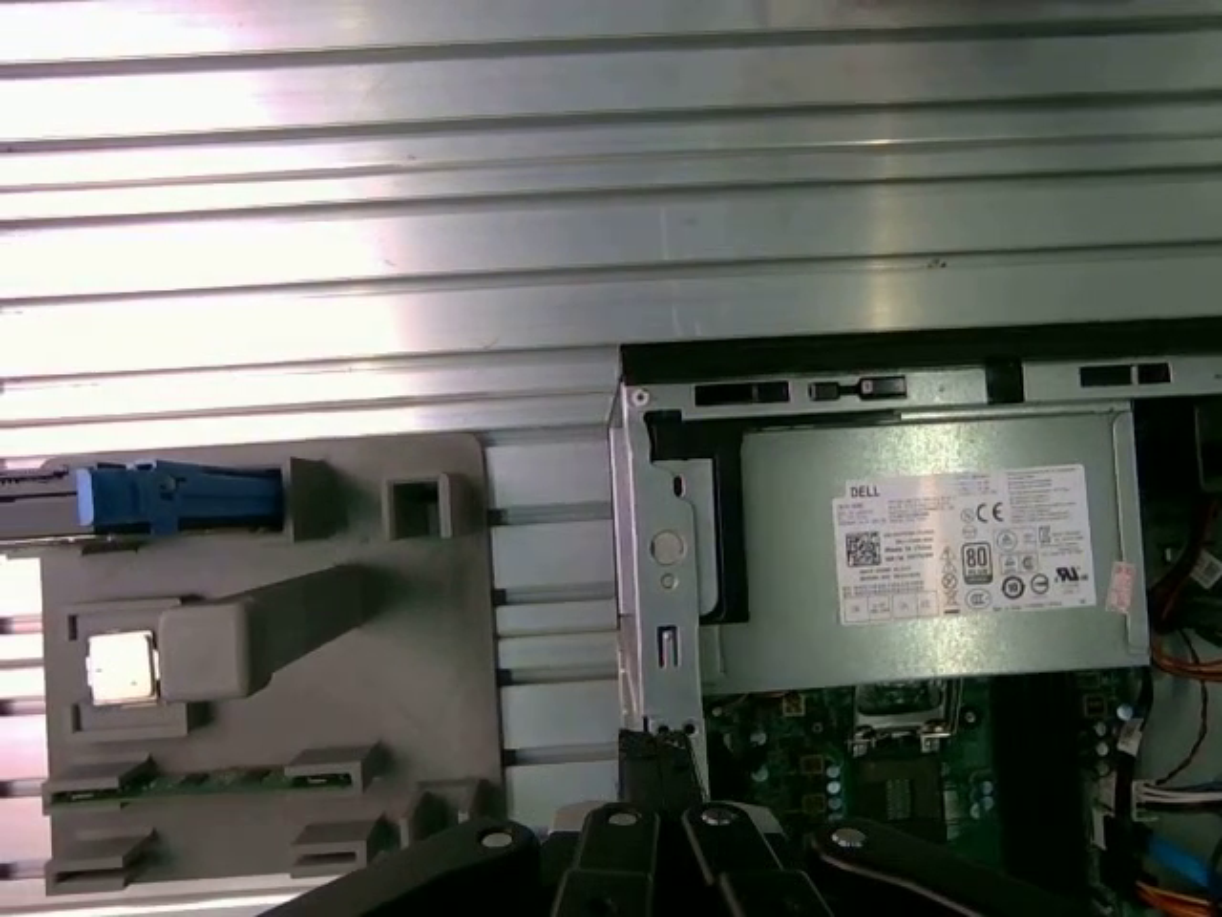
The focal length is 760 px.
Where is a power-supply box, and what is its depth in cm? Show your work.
Pixel: (919, 554)
Edge pixels: (748, 562), (1138, 535)
Size in the image = √((1138 - 748)² + (562 - 535)²) = 391 px
Real size ≈ 11.8 cm
Distance = focal length × real size / size in the image = 760 × 11.8 / 391 = 22.9 cm
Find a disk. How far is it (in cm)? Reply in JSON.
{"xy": [182, 499], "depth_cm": 25.7}
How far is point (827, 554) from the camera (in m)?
0.22
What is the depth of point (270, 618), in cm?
25.5
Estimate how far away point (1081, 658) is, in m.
0.22
